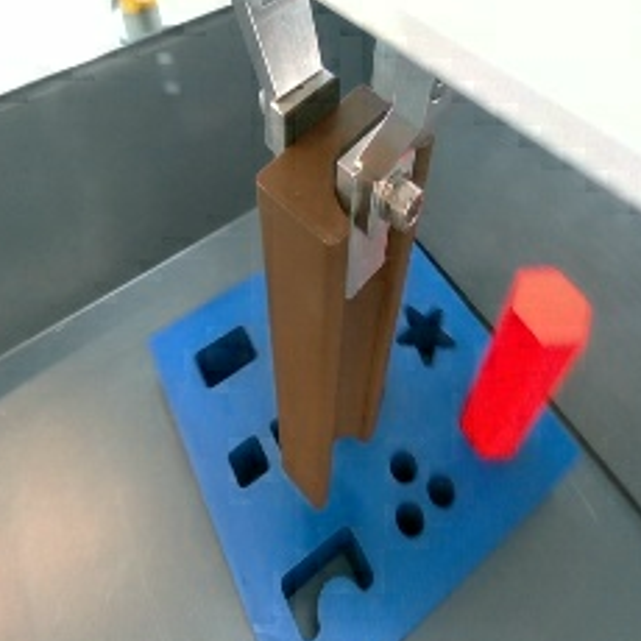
Distance from camera: which is greater, the spot at pixel (29, 489) or the spot at pixel (149, 227)? The spot at pixel (149, 227) is further away.
How much extra depth does the spot at pixel (90, 188) have over the spot at pixel (338, 544), in cm? Roughly is fine. That's about 9 cm.
distance camera the spot at pixel (419, 296)
Answer in cm. Roughly is fine. It's roughly 36 cm from the lens.
